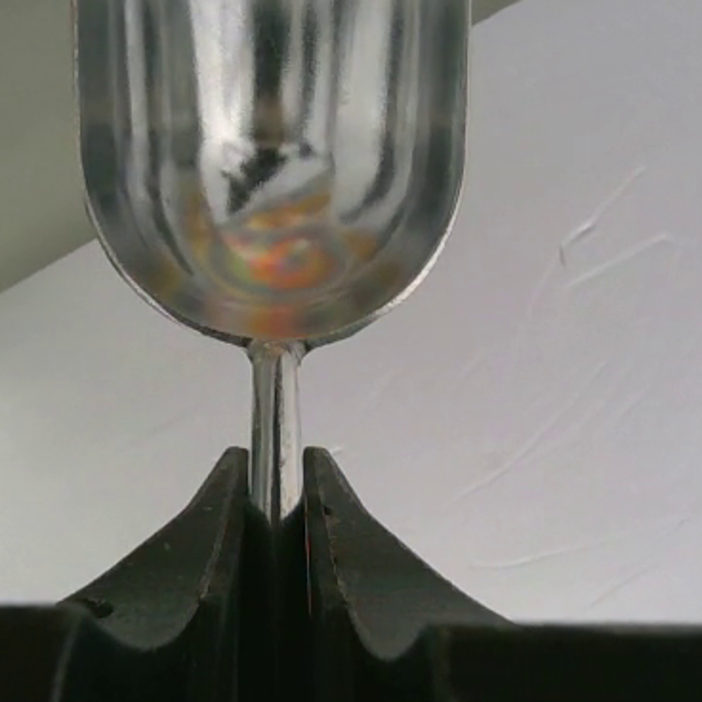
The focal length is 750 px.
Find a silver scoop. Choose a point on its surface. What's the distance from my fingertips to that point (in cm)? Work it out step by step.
Where the fingertips would meet: pixel (280, 457), depth ~ 14.9 cm
Silver scoop: pixel (271, 39), depth ~ 10.9 cm
Ahead = object depth - fingertip depth = 10.9 - 14.9 = -4.0 cm
Right of the fingertips ~ 0.0 cm
Down from the fingertips ~ -6.6 cm
Total distance = sqrt(ahead**2 + right**2 + down**2) = sqrt((-4.0)**2 + 0.0**2 + (-6.6)**2) = 7.7 cm
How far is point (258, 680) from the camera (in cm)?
9.8
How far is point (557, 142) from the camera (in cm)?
41.0
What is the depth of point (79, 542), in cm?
49.2
